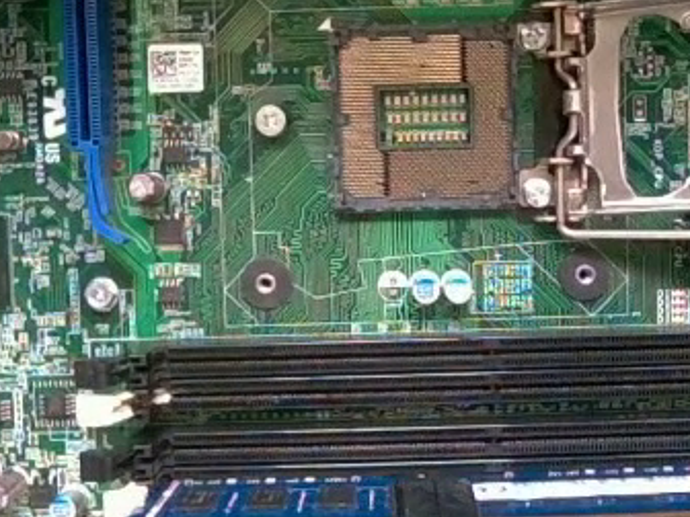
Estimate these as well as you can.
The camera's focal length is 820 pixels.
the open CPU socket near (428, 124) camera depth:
188 mm
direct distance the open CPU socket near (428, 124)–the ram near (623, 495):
93 mm
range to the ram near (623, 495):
170 mm
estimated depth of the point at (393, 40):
188 mm
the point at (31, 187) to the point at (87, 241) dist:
18 mm
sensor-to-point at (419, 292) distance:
191 mm
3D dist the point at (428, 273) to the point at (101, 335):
79 mm
